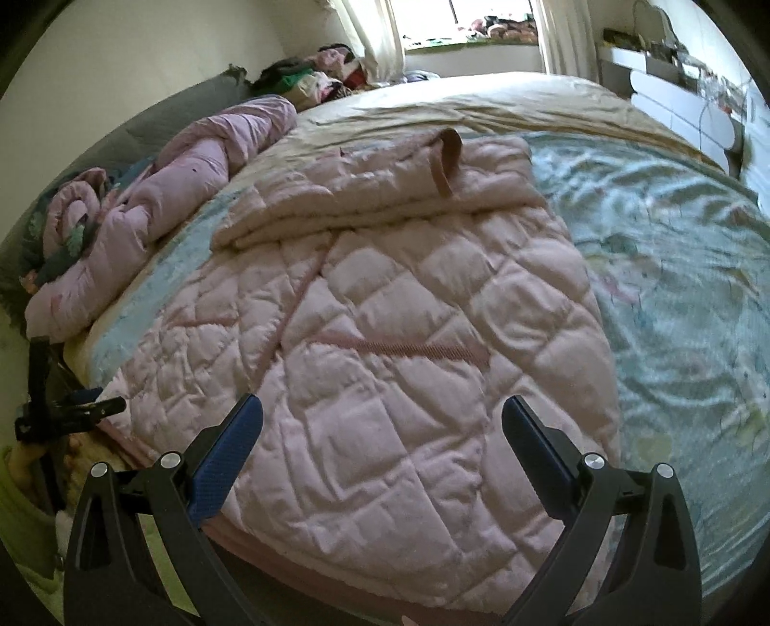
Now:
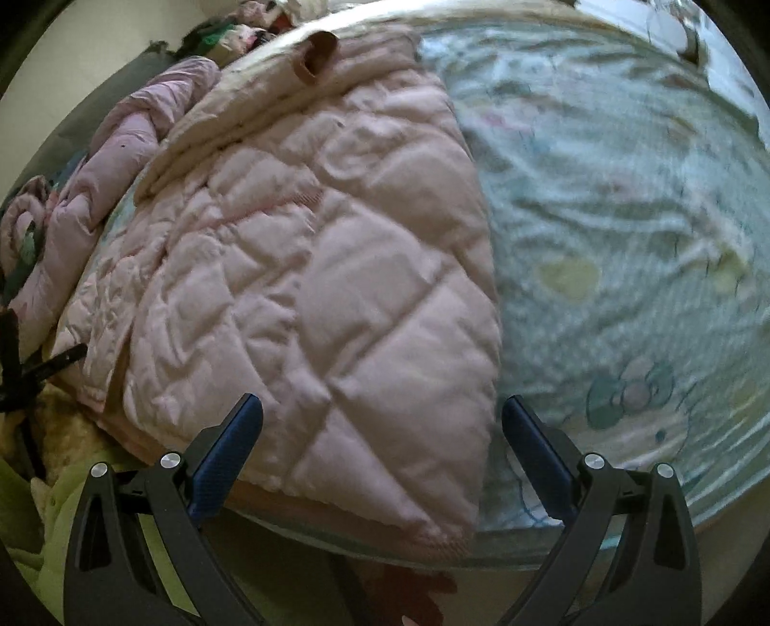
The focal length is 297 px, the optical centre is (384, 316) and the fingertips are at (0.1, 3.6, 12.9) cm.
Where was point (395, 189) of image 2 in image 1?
[566, 379]
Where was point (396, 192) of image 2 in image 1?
[567, 383]
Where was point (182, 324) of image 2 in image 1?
[339, 459]
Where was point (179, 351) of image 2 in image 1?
[335, 486]
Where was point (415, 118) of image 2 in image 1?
[567, 289]
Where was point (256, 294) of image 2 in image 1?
[439, 454]
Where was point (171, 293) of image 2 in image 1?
[310, 413]
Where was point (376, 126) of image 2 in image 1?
[535, 289]
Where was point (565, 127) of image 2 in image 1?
[662, 297]
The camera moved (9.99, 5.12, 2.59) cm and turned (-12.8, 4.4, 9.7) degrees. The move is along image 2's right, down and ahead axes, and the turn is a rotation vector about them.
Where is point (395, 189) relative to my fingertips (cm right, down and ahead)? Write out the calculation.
Match in image 1: (566, 379)
Lens distortion: too large to triangulate
Depth by eye ≈ 14.9 cm
Right of the camera ≈ 0.6 cm
Down from the camera ≈ -6.8 cm
From the fingertips = (right, down, depth) − fingertips = (0.6, -6.8, 14.9) − (0.1, 3.6, 12.9) = (0.5, -10.4, 2.0) cm
Is that point where the fingertips would close? no
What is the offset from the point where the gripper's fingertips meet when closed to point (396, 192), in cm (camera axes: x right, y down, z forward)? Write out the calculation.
Match in image 1: (567, 383)
Lens distortion: too large to triangulate
Depth by eye ≈ 14.8 cm
Right of the camera ≈ 0.7 cm
Down from the camera ≈ -6.6 cm
From the fingertips = (right, down, depth) − fingertips = (0.7, -6.6, 14.8) − (0.1, 3.6, 12.9) = (0.6, -10.2, 1.9) cm
Is that point where the fingertips would close? no
